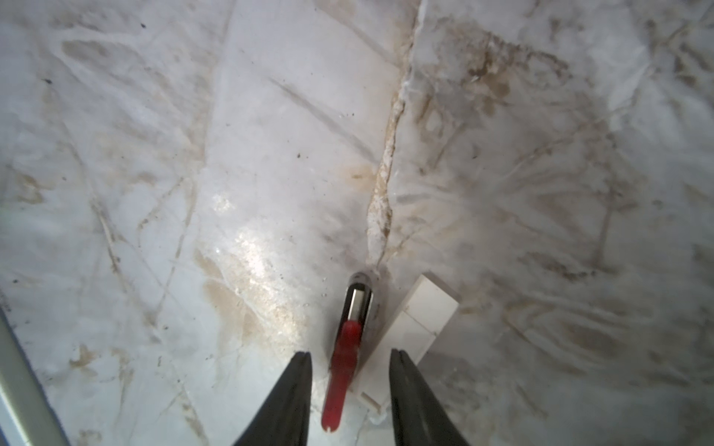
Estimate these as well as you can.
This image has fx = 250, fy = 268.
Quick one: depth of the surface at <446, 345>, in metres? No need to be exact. 0.11 m
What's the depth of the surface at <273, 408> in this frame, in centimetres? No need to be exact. 7 cm
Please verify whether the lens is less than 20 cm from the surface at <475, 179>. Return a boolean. true
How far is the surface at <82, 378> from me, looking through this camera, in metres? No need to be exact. 0.12 m
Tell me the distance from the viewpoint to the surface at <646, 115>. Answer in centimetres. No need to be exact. 10 cm
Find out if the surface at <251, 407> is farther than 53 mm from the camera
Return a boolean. true
